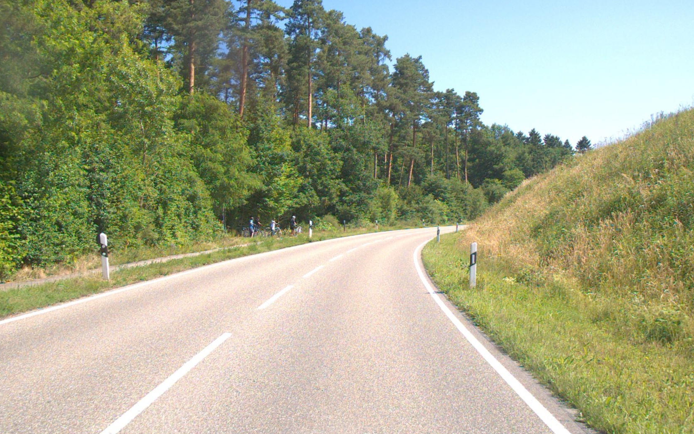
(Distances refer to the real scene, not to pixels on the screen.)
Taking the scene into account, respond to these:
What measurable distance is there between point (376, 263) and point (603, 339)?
13.8m

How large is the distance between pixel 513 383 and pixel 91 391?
3.78m

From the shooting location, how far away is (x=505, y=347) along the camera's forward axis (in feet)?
26.5

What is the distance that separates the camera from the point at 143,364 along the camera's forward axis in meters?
6.83

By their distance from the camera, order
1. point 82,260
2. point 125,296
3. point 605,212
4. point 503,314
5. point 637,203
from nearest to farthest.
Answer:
1. point 503,314
2. point 125,296
3. point 637,203
4. point 605,212
5. point 82,260

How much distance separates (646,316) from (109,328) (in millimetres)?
7053

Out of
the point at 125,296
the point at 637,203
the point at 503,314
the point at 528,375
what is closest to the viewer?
the point at 528,375

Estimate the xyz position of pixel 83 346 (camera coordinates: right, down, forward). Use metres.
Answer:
(-2.97, 1.39, 7.61)

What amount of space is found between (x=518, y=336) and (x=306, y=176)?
63983 mm

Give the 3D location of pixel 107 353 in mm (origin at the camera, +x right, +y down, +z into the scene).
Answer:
(-2554, 1392, 7205)

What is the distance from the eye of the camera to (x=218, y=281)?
15209 millimetres

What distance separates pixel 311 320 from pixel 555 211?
14008 millimetres

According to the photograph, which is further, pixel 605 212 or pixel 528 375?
pixel 605 212

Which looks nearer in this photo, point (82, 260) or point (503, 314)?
point (503, 314)

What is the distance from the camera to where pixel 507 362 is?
288 inches

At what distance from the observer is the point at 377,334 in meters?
8.74

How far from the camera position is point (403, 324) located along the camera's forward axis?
960cm

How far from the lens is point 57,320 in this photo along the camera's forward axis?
9.43 m

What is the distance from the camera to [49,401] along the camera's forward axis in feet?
17.8

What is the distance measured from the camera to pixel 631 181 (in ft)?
51.6

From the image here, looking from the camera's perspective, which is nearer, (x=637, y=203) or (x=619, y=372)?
(x=619, y=372)

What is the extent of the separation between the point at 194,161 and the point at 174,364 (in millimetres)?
34412

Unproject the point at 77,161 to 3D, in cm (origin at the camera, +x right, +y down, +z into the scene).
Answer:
(-854, -167, 2139)
